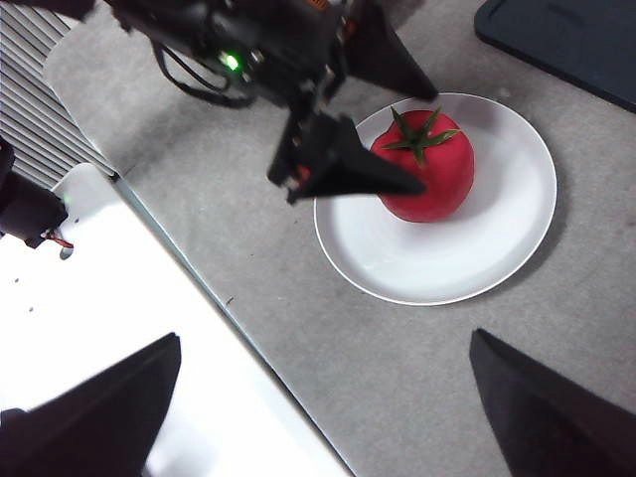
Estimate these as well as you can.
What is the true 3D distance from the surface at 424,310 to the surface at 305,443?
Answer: Around 13.1 centimetres.
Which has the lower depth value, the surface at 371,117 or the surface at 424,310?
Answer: The surface at 424,310.
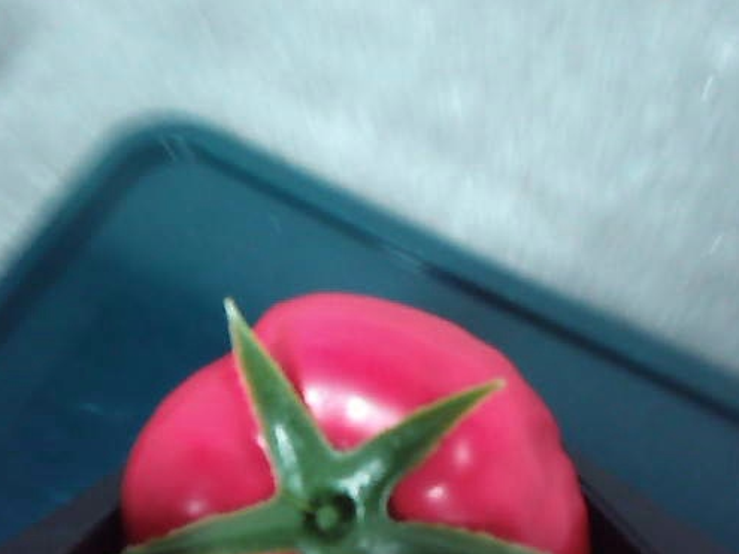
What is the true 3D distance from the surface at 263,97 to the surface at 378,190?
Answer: Around 5.4 centimetres.
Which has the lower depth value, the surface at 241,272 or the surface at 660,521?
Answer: The surface at 660,521.
